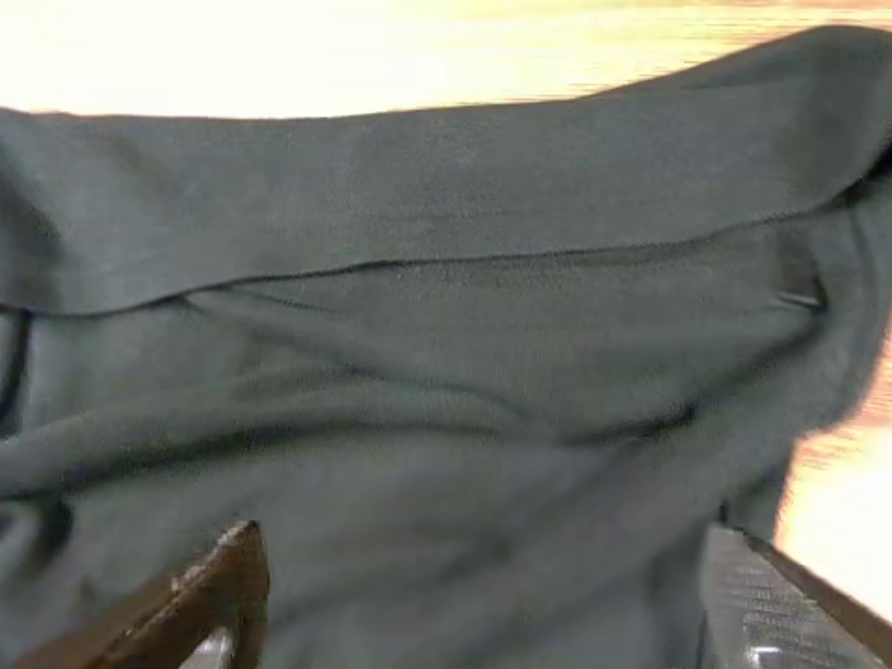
Input: By how much, and which way, is the garment @ (461,341) off to the side of the gripper? Tell me briefly.
Output: Close to 13 millimetres to the left.
Input: how far is the garment @ (461,341) in front of gripper along the direction its pointing
Tell me briefly.
Output: 106 millimetres ahead.
